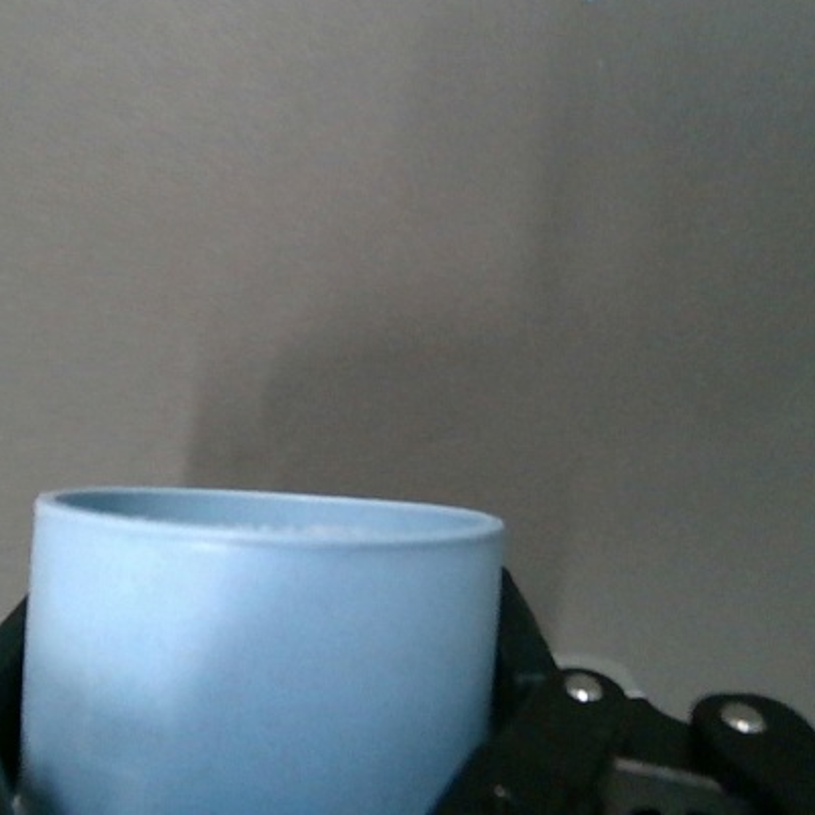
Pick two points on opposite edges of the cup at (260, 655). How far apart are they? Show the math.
Physical span: about 6.7 cm
Opposite edges: (24, 649), (491, 661)
Span in the image = sqrt((491 - 24)^2 + (661 - 649)^2) = 467 px
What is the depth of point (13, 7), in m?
0.22
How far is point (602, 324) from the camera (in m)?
0.21
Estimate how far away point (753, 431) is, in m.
0.21
